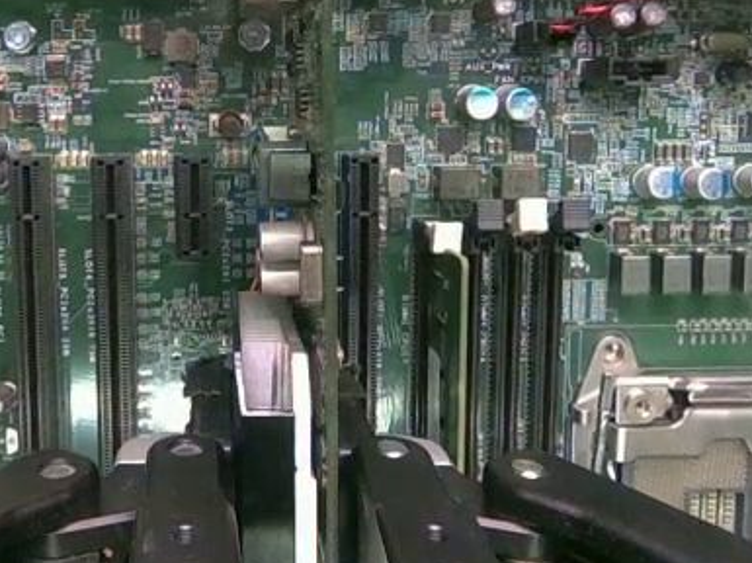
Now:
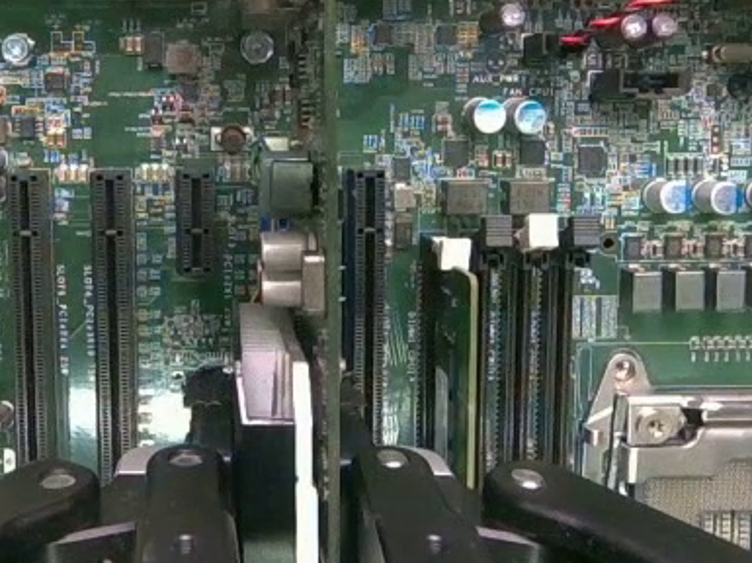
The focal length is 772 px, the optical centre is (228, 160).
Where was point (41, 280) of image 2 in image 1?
[43, 263]
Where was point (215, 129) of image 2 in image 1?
[213, 116]
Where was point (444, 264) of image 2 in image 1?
[436, 248]
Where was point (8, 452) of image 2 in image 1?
[11, 432]
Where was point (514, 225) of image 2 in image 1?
[505, 210]
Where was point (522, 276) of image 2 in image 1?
[513, 260]
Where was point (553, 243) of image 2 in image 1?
[543, 227]
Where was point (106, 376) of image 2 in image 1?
[106, 357]
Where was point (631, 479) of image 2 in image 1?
[619, 458]
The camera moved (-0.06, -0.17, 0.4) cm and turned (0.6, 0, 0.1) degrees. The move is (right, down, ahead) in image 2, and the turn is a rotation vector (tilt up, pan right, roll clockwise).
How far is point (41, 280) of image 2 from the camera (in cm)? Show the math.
Match in image 1: (43, 263)
Lens distortion: small
Without the rotation = (43, 263) rotated by (-0.6, 0, -0.1) degrees = (43, 272)
Disparity in y = 272 − 280 = -8 px, too small to triangulate
Estimated depth ≈ 19.0 cm
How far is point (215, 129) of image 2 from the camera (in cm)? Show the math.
Match in image 1: (213, 116)
Lens distortion: small
Without the rotation = (213, 116) rotated by (-0.6, 0, -0.1) degrees = (213, 124)
Disparity in y = 124 − 129 = -5 px, too small to triangulate
Estimated depth ≈ 19.0 cm
